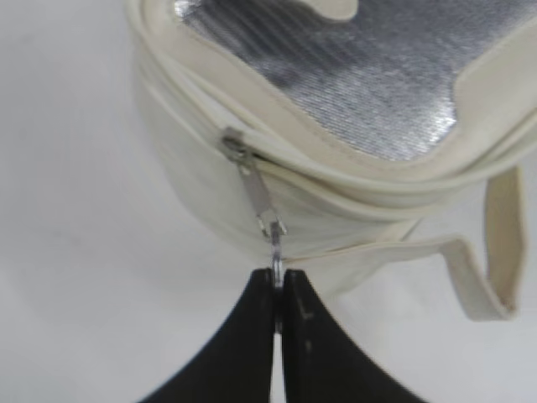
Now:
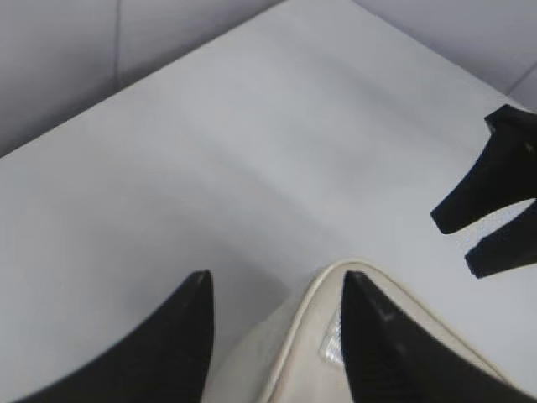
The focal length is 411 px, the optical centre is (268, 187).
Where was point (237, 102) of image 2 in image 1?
out of view
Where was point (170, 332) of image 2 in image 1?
on the gripper
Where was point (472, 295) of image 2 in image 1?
out of view
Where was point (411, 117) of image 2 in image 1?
out of view
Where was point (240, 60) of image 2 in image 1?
out of view
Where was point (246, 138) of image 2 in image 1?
out of view
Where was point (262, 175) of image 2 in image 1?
out of view
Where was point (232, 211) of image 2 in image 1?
out of view
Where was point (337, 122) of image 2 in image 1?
out of view
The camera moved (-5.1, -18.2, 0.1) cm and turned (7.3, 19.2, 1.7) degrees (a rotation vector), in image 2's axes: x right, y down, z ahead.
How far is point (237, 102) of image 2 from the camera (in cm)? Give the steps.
Match in image 1: out of view, so can't triangulate
Depth by eye ≈ 49.7 cm
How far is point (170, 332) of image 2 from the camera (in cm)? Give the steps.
Match in image 1: it moves with the camera, so can't triangulate
Depth by eye ≈ 8.3 cm
